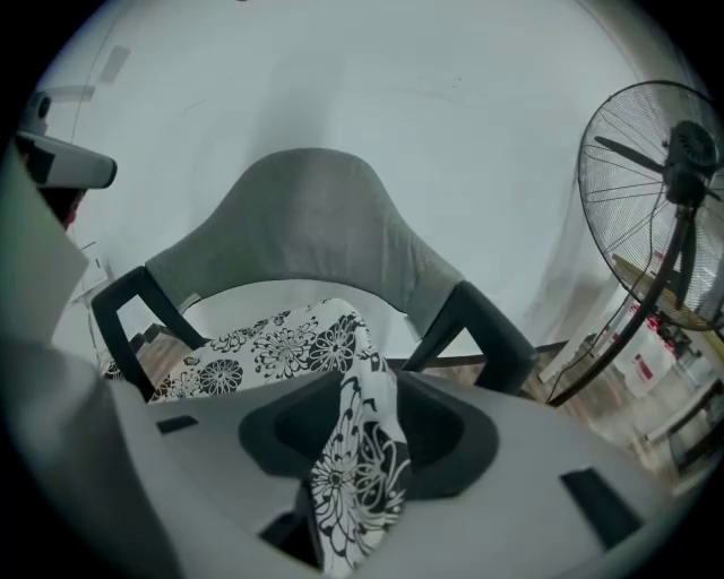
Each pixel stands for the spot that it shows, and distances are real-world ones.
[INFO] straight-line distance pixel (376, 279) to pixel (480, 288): 430 mm.
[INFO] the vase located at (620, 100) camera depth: Vase not visible.
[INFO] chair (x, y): (307, 226)
